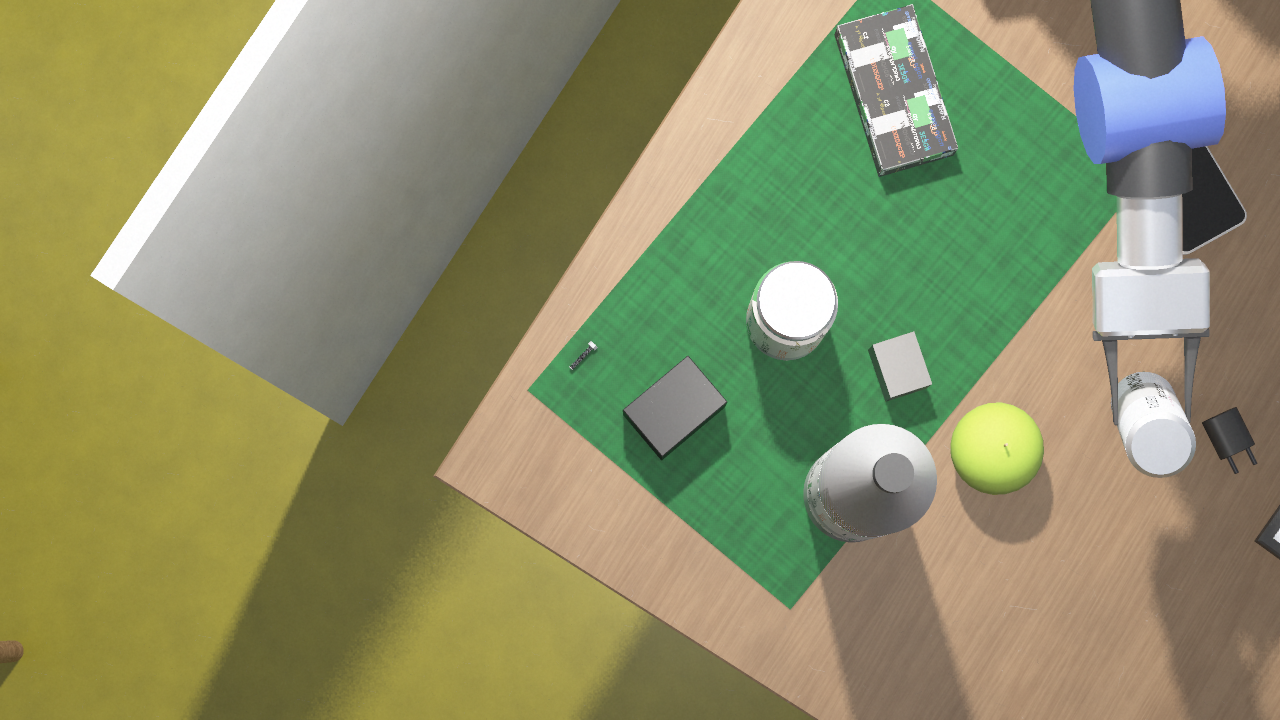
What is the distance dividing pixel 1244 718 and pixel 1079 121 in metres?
0.593

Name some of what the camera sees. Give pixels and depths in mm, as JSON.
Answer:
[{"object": "jar", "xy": [791, 310], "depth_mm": 1725}, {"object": "box", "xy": [674, 407], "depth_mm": 1795}]

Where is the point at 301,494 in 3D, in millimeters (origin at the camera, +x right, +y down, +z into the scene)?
(-443, 176, 2637)

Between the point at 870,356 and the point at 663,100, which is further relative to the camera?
the point at 663,100

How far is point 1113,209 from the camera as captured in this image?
1.870 metres

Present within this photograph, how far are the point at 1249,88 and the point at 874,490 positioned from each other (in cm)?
62.1

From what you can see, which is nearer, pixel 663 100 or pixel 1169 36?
pixel 1169 36

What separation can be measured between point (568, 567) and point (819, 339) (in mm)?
952

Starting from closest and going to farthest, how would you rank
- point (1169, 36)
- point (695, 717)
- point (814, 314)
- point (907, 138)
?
1. point (1169, 36)
2. point (814, 314)
3. point (907, 138)
4. point (695, 717)

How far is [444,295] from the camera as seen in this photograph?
8.756 ft

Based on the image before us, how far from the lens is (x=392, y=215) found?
2201mm

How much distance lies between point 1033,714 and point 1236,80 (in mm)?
620

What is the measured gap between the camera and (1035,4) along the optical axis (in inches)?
74.59

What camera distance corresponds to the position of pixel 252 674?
261.0 cm

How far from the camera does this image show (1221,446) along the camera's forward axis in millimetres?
1824

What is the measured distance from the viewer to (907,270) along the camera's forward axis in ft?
6.113

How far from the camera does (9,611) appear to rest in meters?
2.619

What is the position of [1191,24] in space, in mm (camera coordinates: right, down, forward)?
(518, -315, 1892)
